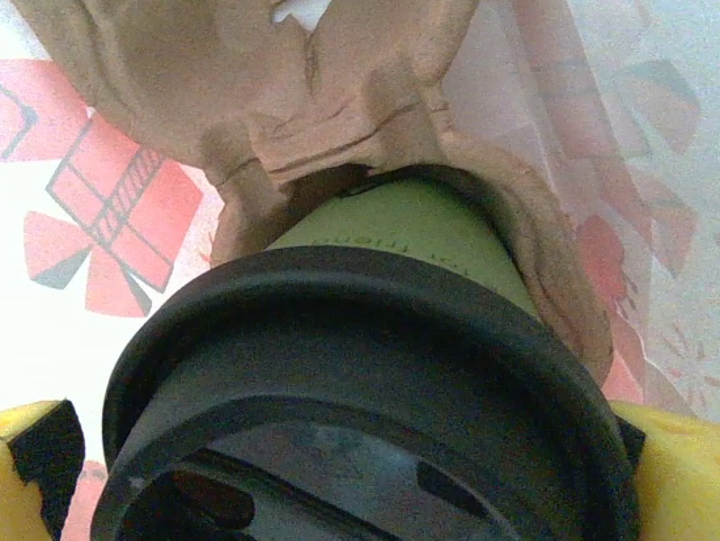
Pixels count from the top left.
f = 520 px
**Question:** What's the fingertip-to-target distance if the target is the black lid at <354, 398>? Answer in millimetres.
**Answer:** 31

